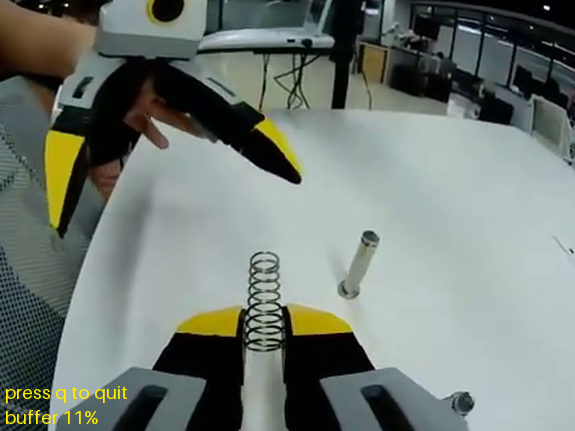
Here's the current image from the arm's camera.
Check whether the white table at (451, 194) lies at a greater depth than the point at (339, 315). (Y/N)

Y.

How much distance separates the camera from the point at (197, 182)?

29.6 cm.

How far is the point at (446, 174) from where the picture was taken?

36.6 cm.

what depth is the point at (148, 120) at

22.2 cm.

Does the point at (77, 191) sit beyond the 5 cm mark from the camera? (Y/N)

Y.

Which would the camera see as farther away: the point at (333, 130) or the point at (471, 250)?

The point at (333, 130).

